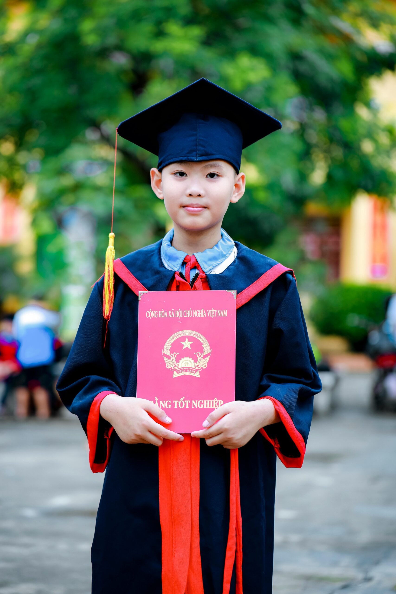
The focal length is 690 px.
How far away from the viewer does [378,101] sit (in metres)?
15.6

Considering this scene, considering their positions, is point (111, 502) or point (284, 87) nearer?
point (111, 502)

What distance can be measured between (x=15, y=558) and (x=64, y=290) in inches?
283

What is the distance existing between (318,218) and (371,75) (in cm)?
1206

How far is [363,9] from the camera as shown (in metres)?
9.30

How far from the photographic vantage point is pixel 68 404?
202 cm

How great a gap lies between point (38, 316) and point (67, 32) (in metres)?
3.59

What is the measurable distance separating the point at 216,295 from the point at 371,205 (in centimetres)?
1985

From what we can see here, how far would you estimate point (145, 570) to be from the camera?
1.83m

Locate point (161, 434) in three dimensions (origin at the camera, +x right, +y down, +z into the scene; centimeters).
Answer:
(-9, 35, 176)

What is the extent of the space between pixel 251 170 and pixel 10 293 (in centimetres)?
1799

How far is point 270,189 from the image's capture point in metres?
8.69

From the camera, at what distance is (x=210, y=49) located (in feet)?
27.6

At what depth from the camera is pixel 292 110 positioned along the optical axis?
964 centimetres

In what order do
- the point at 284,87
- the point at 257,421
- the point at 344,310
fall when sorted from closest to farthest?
the point at 257,421, the point at 284,87, the point at 344,310

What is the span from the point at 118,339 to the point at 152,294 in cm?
20

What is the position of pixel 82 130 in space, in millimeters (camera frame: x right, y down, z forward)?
(-1519, -2180, 9086)

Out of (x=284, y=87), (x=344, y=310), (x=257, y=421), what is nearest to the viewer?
(x=257, y=421)

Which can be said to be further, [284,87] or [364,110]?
[364,110]

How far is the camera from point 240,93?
26.5ft

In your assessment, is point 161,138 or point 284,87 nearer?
point 161,138

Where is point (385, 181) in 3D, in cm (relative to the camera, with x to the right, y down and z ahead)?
(281, -174, 1041)

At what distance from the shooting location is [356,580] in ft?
11.1
